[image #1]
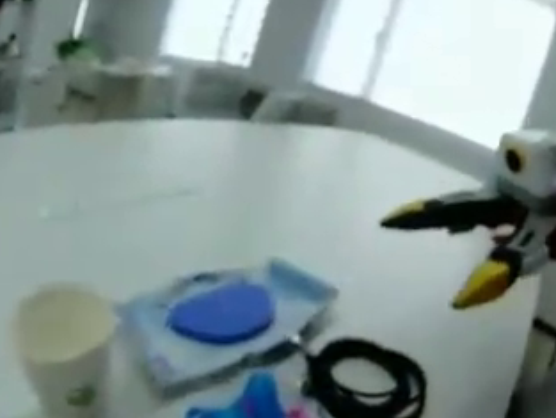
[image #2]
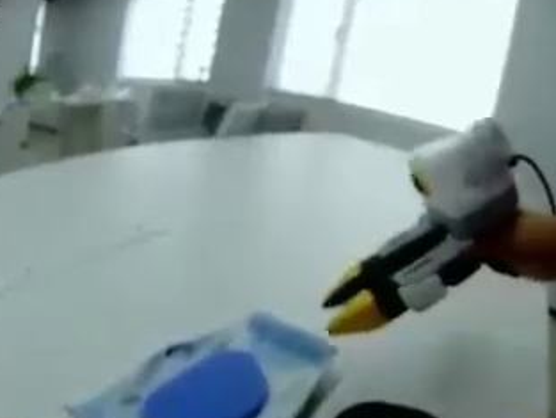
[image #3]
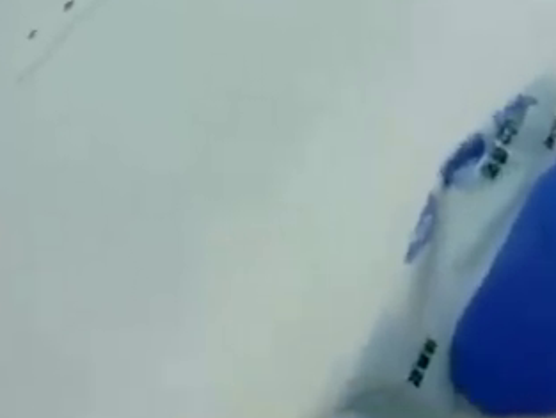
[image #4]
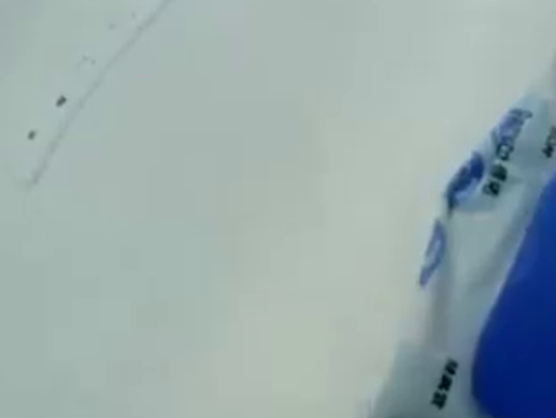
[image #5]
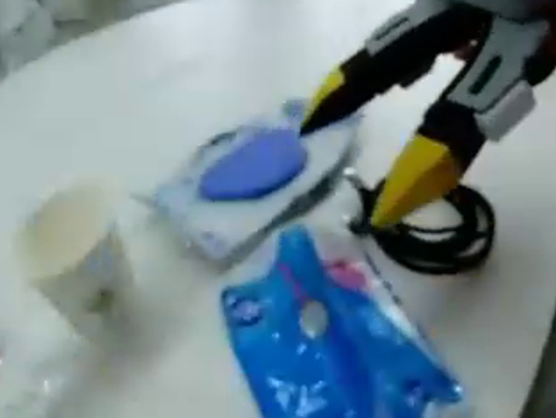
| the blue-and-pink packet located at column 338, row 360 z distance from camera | 0.17 meters |
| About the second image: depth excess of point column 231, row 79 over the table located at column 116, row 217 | 2.52 meters |
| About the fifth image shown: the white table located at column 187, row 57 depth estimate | 0.60 meters |
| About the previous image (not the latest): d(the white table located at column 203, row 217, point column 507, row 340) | 0.13 meters |
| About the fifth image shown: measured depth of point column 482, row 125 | 0.14 meters |
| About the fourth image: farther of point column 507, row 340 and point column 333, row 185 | point column 333, row 185 |
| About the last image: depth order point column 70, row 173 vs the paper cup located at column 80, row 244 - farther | point column 70, row 173 |
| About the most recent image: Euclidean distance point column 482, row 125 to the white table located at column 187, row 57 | 0.57 meters |
